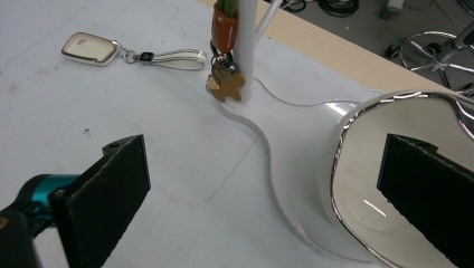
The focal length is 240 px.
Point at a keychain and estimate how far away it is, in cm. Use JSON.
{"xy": [87, 48], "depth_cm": 32.1}
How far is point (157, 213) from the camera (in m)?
0.241
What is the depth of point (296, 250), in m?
0.226
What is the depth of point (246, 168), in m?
0.260
